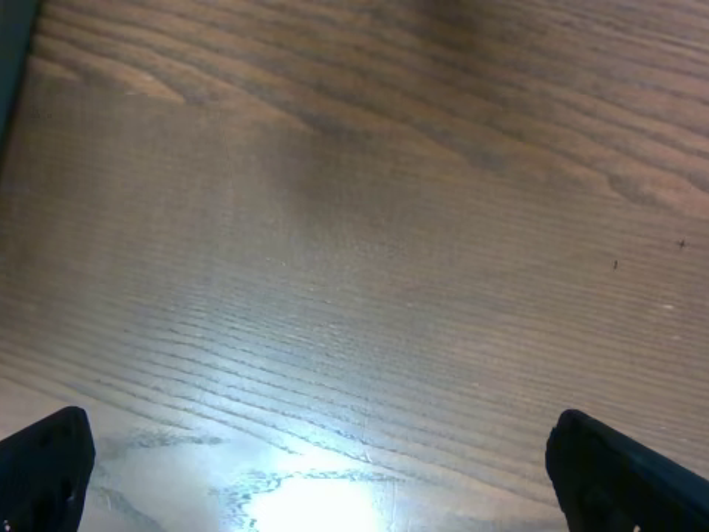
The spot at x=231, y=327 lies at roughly 0.267 m from the camera.
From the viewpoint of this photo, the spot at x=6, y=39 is 0.225 m away.
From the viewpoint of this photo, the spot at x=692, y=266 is 0.285 m away.
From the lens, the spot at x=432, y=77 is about 0.269 m away.
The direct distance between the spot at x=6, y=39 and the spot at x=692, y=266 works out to 0.386 m.
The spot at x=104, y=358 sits 0.263 m from the camera.
